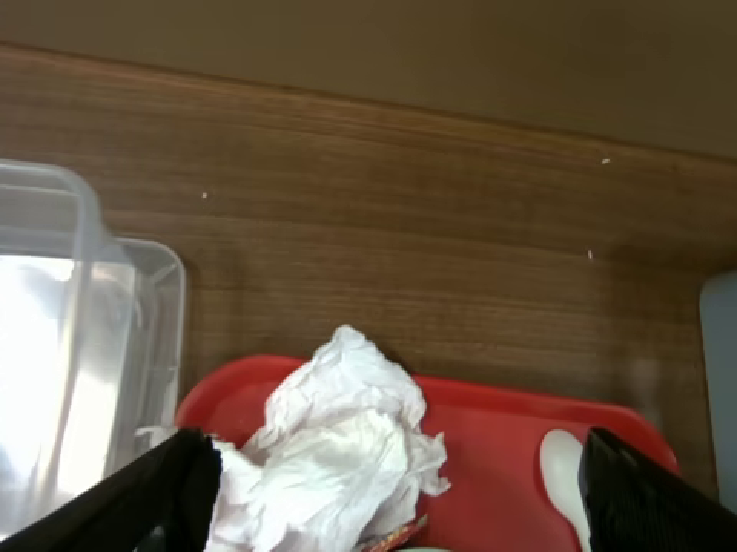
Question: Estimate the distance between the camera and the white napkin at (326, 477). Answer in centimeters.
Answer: 24.4 cm

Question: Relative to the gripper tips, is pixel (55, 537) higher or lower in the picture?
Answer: lower

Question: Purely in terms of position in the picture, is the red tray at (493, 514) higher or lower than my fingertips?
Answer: lower

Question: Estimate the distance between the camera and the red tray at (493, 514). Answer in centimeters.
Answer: 29.5 cm

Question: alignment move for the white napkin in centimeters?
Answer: left 3.6 cm; down 12.3 cm

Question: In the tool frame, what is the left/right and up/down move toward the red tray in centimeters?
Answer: right 5.6 cm; down 18.4 cm

